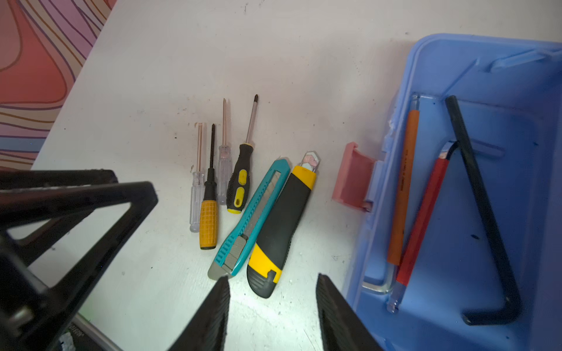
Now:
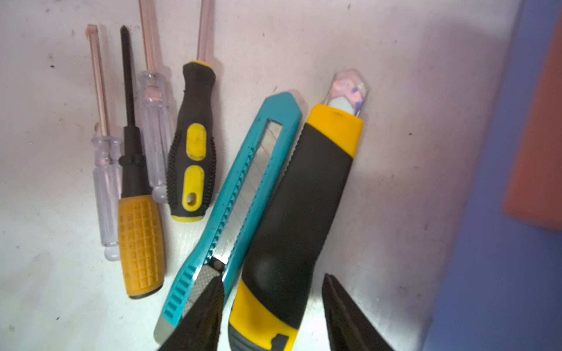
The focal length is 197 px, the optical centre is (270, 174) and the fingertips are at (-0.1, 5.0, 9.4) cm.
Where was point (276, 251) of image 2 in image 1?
[273, 230]
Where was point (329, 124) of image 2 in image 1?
[301, 174]
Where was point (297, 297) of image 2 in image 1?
[282, 253]
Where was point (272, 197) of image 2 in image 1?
[273, 205]
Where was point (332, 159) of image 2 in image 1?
[301, 190]
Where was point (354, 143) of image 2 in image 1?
[312, 183]
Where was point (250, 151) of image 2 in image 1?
[266, 183]
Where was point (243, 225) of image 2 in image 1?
[259, 218]
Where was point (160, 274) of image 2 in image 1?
[216, 239]
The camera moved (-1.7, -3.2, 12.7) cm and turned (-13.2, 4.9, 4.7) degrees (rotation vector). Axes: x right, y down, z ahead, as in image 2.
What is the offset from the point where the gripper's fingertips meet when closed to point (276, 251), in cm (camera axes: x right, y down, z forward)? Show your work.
Match in image 1: (273, 230)
Lens distortion: small
Corrected for the turn = (273, 230) rotated by (13.2, -4.9, -4.7) degrees = (259, 184)
Disparity in y = 184 - 251 = -67 px
Pixels from centre = 184 - 174 = 10 px
Depth = (focal length * move down - pixels from centre * move ahead) / disparity = (197 * (-3.2) - 10 * 12.7) / (-67) = (-630.4 - 127) / (-67) = -757.4 / (-67) = 11.3 cm
Right of the camera ~ 0.4 cm
Down from the camera ~ 4.1 cm
From the fingertips = (right, down, depth) - fingertips = (0.4, 4.1, 11.3) - (-0.1, 5.0, 9.4) = (0.5, -0.9, 1.9) cm
Would closing now pinch that exact spot? no
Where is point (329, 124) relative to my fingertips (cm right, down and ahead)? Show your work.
Match in image 1: (301, 174)
Lens distortion: small
Corrected for the turn = (301, 174) rotated by (13.2, -4.9, -4.7) degrees = (283, 126)
Disparity in x = 283 - 329 = -46 px
Pixels from centre = 283 - 270 = 13 px
Depth = (focal length * move right - pixels from centre * move ahead) / disparity = (197 * (-1.7) - 13 * 12.7) / (-46) = (-334.9 - 165.1) / (-46) = -500 / (-46) = 10.9 cm
Right of the camera ~ 3.3 cm
Down from the camera ~ -2.6 cm
From the fingertips = (right, down, depth) - fingertips = (3.3, -2.6, 10.9) - (-0.1, 5.0, 9.4) = (3.4, -7.6, 1.5) cm
Would closing now pinch that exact spot? no
